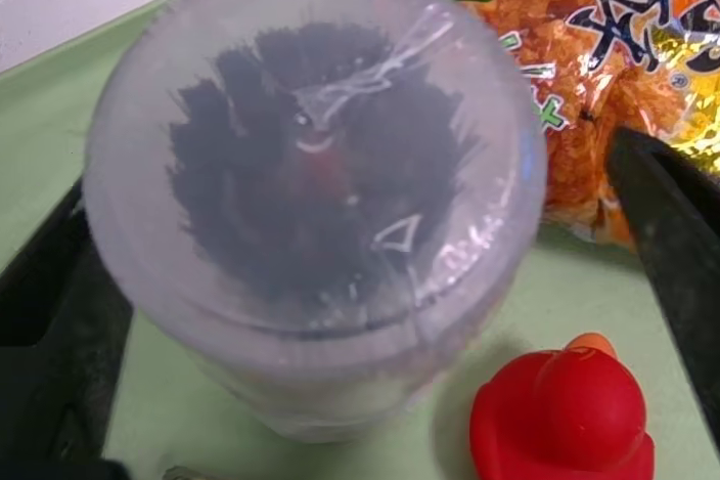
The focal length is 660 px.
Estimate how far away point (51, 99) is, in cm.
23.1
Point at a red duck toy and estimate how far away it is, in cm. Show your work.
Pixel: (559, 439)
Endpoints: (470, 424), (644, 424)
Size in the image = 644 - 470 = 174 px
Physical size: about 4.2 cm
Depth = focal length * physical size / size in the image = 660 * 4.2 / 174 = 15.9 cm
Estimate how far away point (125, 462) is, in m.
0.184
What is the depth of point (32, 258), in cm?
8.6
